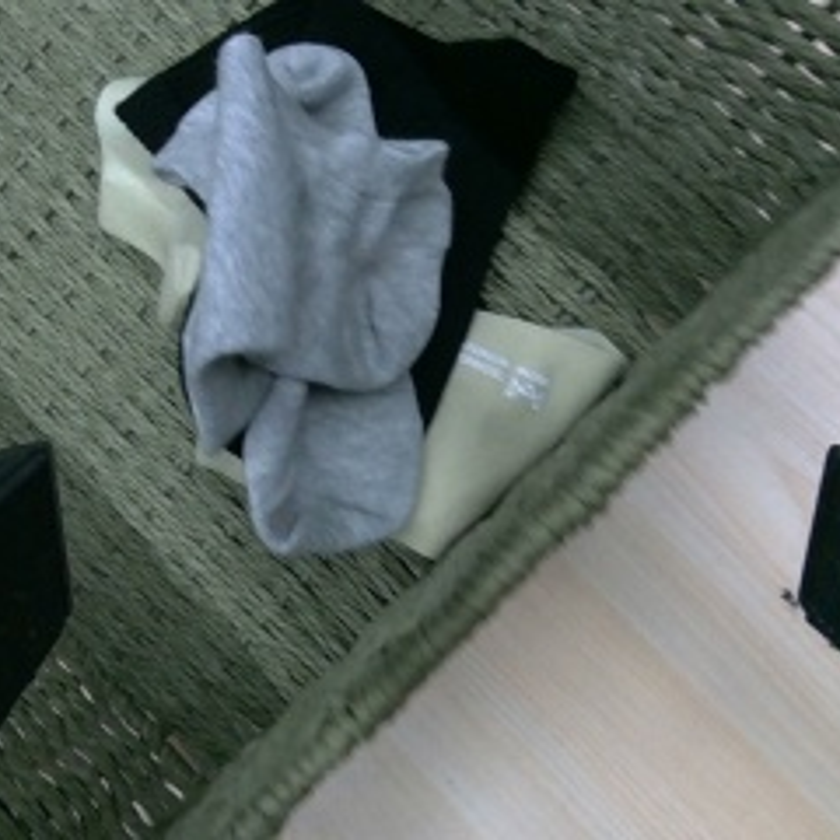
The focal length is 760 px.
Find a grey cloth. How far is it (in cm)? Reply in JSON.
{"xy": [313, 313], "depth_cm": 18.5}
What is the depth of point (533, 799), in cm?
23.9
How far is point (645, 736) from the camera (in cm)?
23.7
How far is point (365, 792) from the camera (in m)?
0.245
